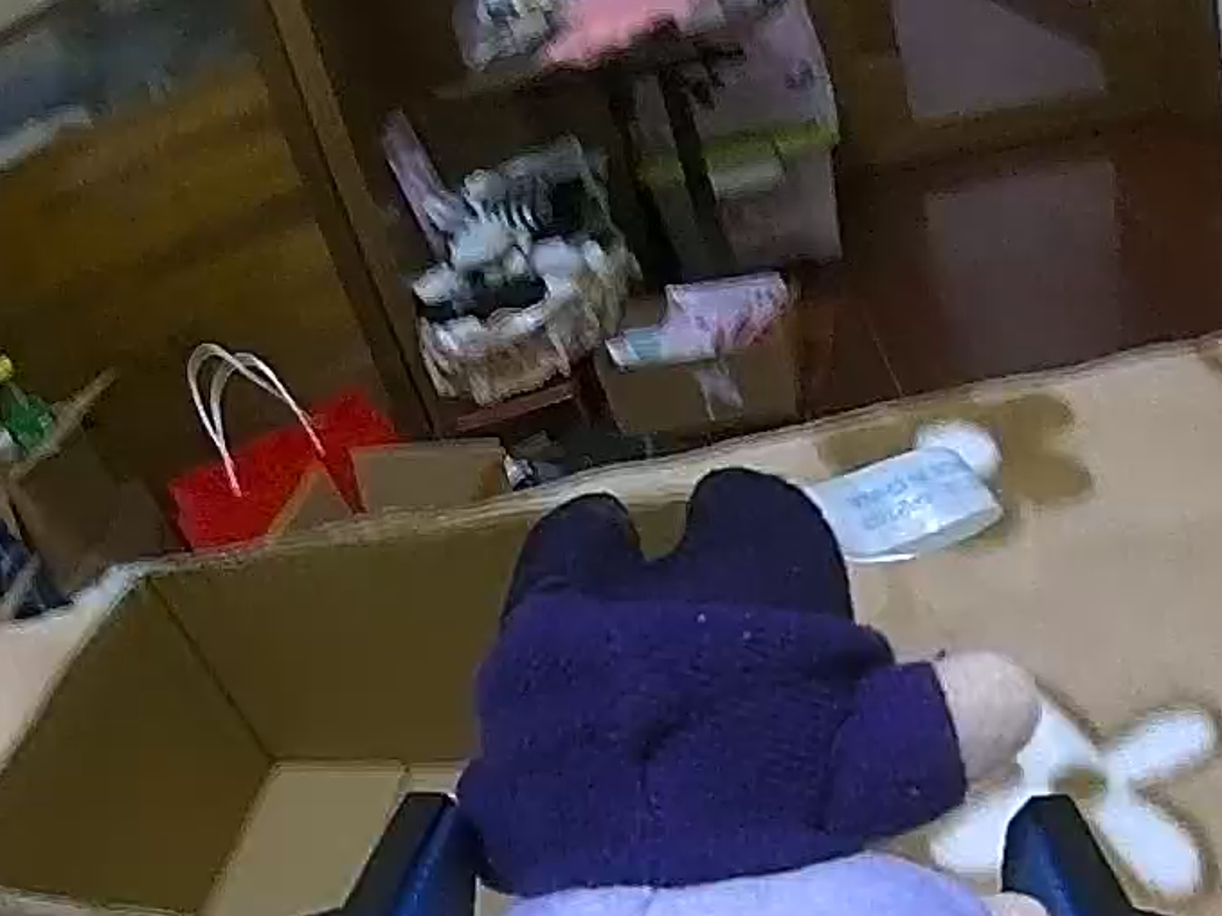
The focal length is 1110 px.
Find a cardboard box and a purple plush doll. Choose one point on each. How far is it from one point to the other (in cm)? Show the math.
Cardboard box: at (758, 382), depth ≈ 132.1 cm
Purple plush doll: at (699, 763), depth ≈ 10.0 cm
Offset in the image plane ≈ 20.3 cm
Depth offset = 132.1 − 10.0 = 122.1 cm
Distance = √(offset in the image plane² + depth offset²) = √(20.3² + 122.1²) = 123.8 cm
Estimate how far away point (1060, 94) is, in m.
1.961
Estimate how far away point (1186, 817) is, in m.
0.298
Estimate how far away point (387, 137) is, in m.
1.396
